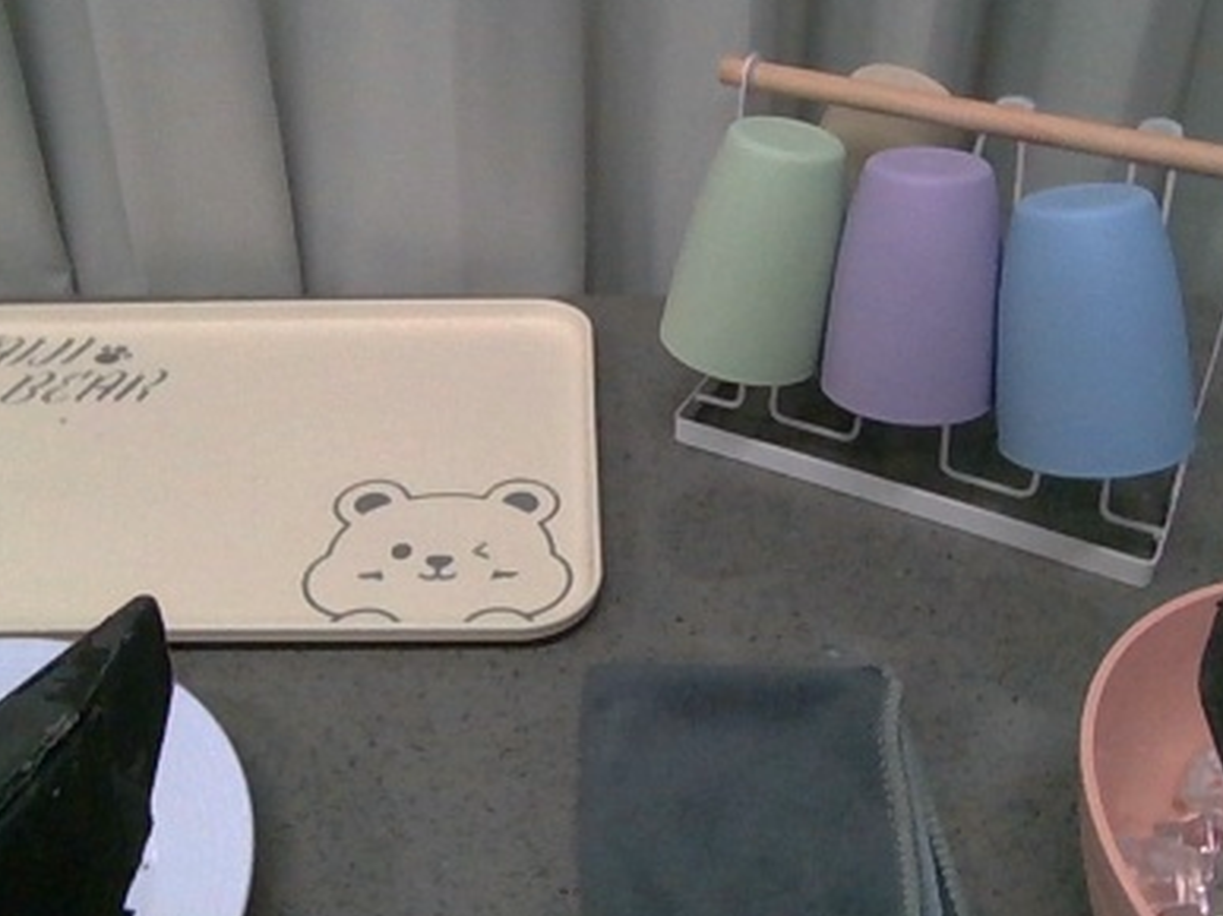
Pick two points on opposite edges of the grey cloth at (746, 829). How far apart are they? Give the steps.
Actual size ≈ 12.3 cm
Opposite edges: (579, 827), (939, 832)
Size in pixels = √((939 − 579)² + (832 − 827)²) = 360 px
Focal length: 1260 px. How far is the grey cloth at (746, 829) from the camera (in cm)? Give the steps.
Depth = focal length × actual size / size in pixels = 1260 × 12.3 / 360 = 43.0 cm
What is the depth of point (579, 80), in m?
0.729
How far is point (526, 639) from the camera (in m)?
0.523
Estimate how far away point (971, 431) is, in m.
0.629
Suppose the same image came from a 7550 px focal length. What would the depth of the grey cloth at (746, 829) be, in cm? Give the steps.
Depth = focal length × actual size / size in pixels = 7550 × 12.3 / 360 = 258.0 cm
